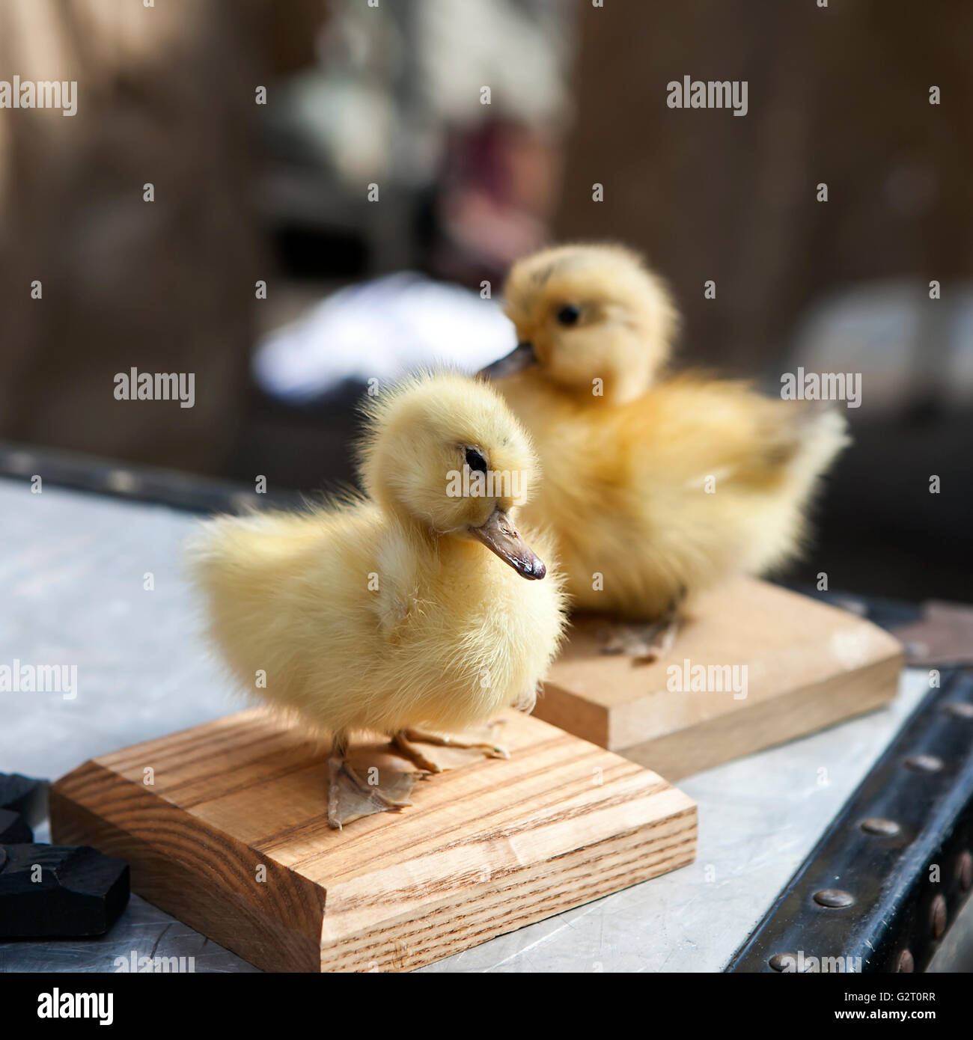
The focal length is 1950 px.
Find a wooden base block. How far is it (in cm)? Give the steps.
Pixel: (379, 864)
Endpoints: (56, 839), (691, 843)
Span in the image = √((691 - 56)² + (843 - 839)²) = 635 px
Physical span ≈ 16.0 cm
Depth = focal length × physical span / span in the image = 1950 × 16.0 / 635 = 49.1 cm
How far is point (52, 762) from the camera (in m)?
0.56
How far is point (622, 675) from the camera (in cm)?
58.7
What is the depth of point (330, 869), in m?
0.47
